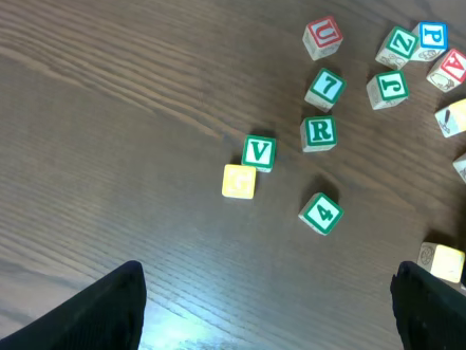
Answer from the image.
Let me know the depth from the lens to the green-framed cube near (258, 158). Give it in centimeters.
Close to 33.5 centimeters.

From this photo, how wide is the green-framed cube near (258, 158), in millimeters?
Roughly 30 millimeters.

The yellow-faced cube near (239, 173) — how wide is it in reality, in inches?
Somewhere near 1.2 inches.

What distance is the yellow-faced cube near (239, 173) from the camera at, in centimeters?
It's roughly 33.2 centimeters from the lens.

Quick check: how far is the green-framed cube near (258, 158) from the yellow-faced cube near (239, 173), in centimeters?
Close to 2.4 centimeters.

